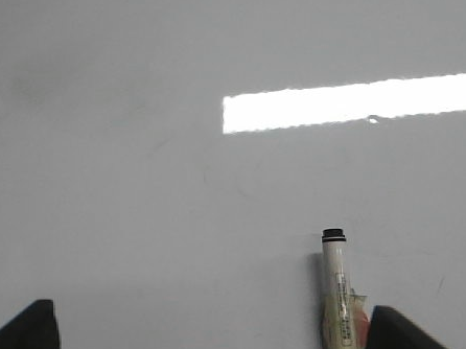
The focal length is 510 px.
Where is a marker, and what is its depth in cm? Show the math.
Pixel: (339, 306)
Opposite edges: (328, 346), (356, 343)
Span in the image = sqrt((356 - 328)^2 + (346 - 343)^2) = 28 px
Physical span: about 1.7 cm
Distance = focal length * physical span / span in the image = 510 * 1.7 / 28 = 31.0 cm
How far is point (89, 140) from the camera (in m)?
0.381
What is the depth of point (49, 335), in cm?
10.3
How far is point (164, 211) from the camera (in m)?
0.368
